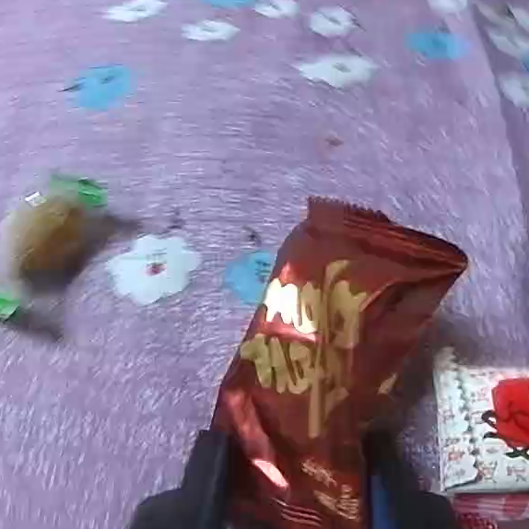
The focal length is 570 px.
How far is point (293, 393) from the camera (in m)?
0.111
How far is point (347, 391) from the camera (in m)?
0.107
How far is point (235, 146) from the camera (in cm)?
17.7
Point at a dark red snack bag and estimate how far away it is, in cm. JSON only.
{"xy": [358, 284], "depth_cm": 10.8}
